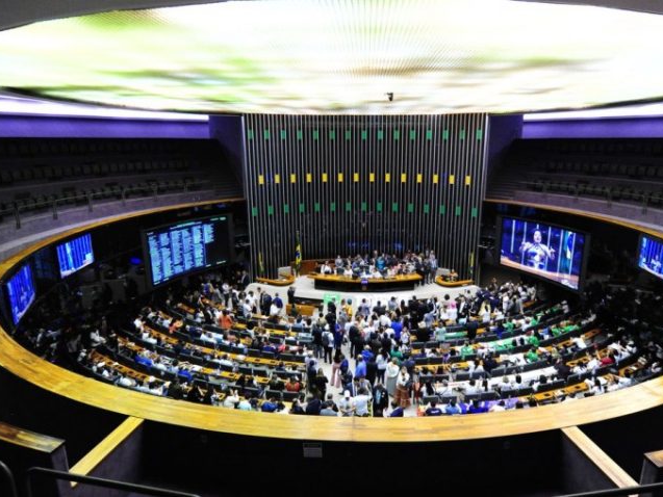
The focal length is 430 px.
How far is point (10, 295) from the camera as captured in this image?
758cm

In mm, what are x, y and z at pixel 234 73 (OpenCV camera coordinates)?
(-1439, -2625, 6569)

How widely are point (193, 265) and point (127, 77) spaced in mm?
9983

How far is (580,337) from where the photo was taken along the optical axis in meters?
11.8

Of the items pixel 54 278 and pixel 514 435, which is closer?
pixel 514 435

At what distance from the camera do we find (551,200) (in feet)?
53.8

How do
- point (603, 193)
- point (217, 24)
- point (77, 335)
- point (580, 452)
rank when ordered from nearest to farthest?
point (580, 452), point (217, 24), point (77, 335), point (603, 193)

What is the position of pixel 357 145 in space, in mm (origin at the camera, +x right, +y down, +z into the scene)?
(1234, -4808, 20105)

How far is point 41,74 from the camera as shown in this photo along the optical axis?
6.67 m

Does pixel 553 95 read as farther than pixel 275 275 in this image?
No

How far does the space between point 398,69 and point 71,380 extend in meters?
5.45

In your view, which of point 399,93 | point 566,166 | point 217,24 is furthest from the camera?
point 566,166

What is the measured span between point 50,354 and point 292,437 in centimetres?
862

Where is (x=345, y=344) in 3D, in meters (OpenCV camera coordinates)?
(0.41, 2.77, 12.46)

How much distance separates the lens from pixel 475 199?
18.9m

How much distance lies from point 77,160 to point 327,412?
45.7 ft

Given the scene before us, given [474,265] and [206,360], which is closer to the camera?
[206,360]

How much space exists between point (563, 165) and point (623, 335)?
864 centimetres

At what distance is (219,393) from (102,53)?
20.9ft

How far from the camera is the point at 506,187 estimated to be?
1864cm

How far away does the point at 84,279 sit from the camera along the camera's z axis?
1414 cm

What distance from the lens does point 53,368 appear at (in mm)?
4144

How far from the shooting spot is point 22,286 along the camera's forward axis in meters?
8.40
